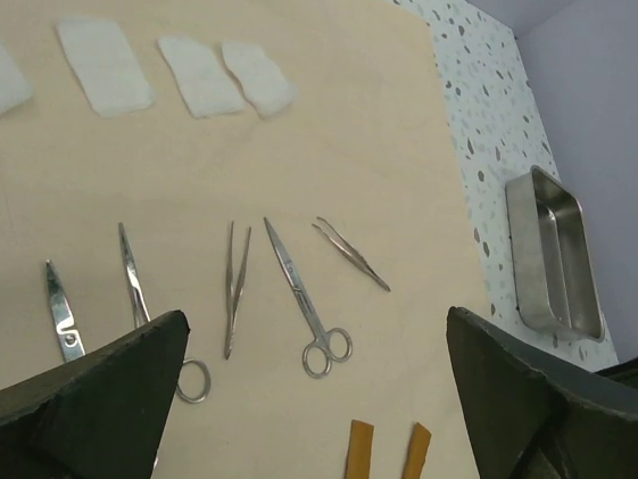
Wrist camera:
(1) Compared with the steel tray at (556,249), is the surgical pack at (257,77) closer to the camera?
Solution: yes
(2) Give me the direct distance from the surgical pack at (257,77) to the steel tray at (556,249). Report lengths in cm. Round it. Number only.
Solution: 53
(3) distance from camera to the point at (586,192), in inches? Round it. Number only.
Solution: 31
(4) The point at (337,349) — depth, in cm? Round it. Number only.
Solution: 37
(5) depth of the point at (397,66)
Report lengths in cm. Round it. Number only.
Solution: 55
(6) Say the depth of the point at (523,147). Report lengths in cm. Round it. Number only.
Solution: 73
